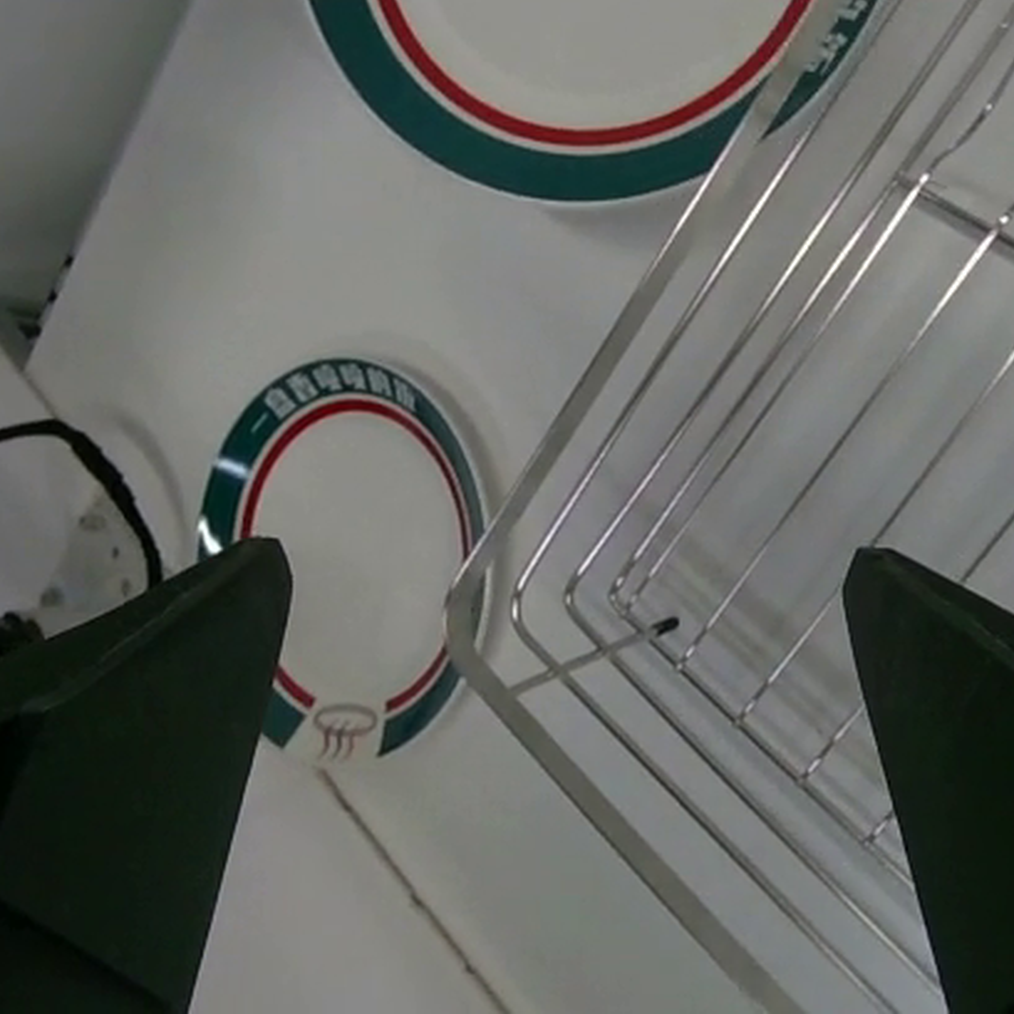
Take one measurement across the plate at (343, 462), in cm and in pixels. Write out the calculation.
Actual size: about 19.1 cm
Opposite edges: (287, 376), (419, 734)
Apparent size = sqrt((419 - 287)^2 + (734 - 376)^2) = 382 px
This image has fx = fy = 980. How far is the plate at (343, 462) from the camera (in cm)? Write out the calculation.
Distance from the camera = focal length * actual size / apparent size = 980 * 19.1 / 382 = 49.0 cm
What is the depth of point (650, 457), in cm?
41.1
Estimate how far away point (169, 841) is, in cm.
10.7
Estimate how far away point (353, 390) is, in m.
0.483
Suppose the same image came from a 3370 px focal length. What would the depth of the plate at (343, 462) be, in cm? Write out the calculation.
Distance from the camera = focal length * actual size / apparent size = 3370 * 19.1 / 382 = 168.5 cm
